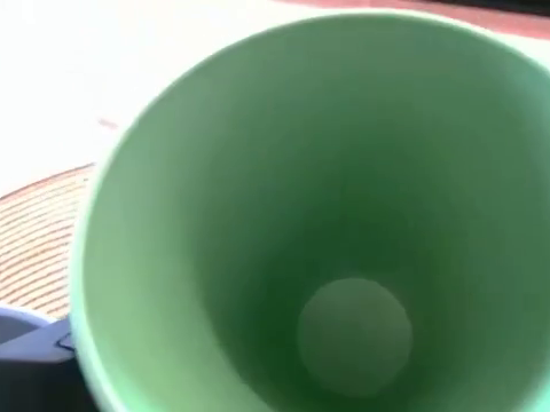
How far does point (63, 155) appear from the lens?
10.53 inches

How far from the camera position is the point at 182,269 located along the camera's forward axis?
0.285 ft

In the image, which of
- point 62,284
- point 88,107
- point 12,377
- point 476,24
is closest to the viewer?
point 12,377

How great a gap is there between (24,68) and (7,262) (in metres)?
0.183

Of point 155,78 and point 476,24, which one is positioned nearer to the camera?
point 476,24

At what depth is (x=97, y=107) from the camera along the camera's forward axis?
0.945 feet

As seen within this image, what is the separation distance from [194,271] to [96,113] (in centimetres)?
23.8

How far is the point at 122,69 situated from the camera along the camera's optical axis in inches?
12.12

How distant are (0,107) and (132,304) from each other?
1.030 feet

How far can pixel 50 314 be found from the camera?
20.3cm

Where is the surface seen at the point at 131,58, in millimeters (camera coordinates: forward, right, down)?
(313, -116, -119)

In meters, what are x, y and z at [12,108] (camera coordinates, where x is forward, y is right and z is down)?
(0.302, -0.199, -0.075)

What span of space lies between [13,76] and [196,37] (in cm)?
15.1

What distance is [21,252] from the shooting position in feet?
0.748

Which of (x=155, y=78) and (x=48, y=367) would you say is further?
(x=155, y=78)

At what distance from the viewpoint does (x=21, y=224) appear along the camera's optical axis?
239 mm

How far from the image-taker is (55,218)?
237 mm
